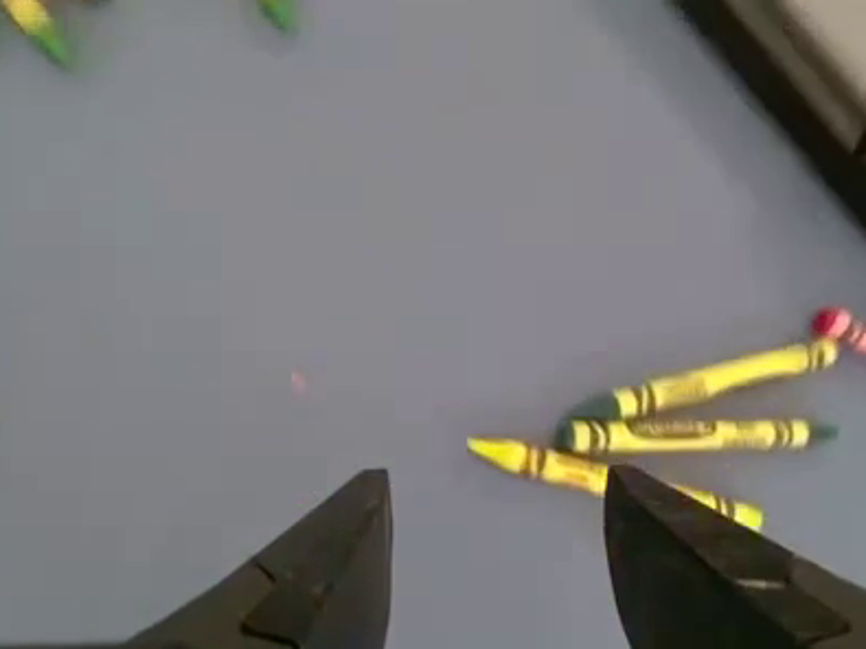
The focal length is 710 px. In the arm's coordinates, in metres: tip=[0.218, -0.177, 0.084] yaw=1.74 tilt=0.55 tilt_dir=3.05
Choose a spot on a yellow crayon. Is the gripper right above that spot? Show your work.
Yellow crayon: at (595, 437)
Going straight down, the gripper lands at: (415, 512)
Offset right in the picture ≈ 0.051 m
Offset up in the picture ≈ 0.022 m
Picture right, in the arm's axes = (cos(yaw), sin(yaw)) = (cos(1.74), sin(1.74)) = (-0.168, 0.986)
Picture up, in the arm's axes = (-sin(yaw), cos(yaw)) = (-0.986, -0.168)
Move = offset right × picture right + offset up × picture up = 0.051 × (-0.168, 0.986) + 0.022 × (-0.986, -0.168) = (-0.030, 0.047) m
New position = tip + move = (0.218, -0.177) + (-0.030, 0.047) = (0.188, -0.130) m
Distance to move = √((-0.030)² + 0.047²) = 0.056 m
Lined up (within 0.02 m)? 0.056 ≥ 0.02, so no
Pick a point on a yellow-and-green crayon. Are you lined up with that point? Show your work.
Yellow-and-green crayon: at (687, 386)
Going straight down, the gripper lands at: (415, 512)
Offset right in the picture ≈ 0.080 m
Offset up in the picture ≈ 0.037 m
Picture right, in the arm's axes = (cos(yaw), sin(yaw)) = (cos(1.74), sin(1.74)) = (-0.168, 0.986)
Picture up, in the arm's axes = (-sin(yaw), cos(yaw)) = (-0.986, -0.168)
Move = offset right × picture right + offset up × picture up = 0.080 × (-0.168, 0.986) + 0.037 × (-0.986, -0.168) = (-0.050, 0.073) m
New position = tip + move = (0.218, -0.177) + (-0.050, 0.073) = (0.168, -0.104) m
Distance to move = √((-0.050)² + 0.073²) = 0.088 m
Lined up (within 0.02 m)? 0.088 ≥ 0.02, so no
